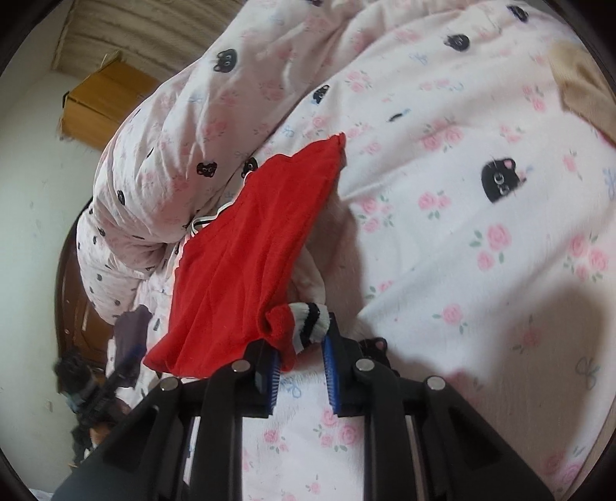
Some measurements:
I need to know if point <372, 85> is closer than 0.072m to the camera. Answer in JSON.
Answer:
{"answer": false}
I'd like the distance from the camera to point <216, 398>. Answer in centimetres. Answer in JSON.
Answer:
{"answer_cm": 6.3}
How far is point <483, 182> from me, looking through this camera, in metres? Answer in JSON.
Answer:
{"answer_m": 0.096}
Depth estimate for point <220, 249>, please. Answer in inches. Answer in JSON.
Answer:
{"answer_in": 10.3}
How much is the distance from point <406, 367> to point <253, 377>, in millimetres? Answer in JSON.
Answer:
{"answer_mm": 75}
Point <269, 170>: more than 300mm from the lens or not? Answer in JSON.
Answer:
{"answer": false}
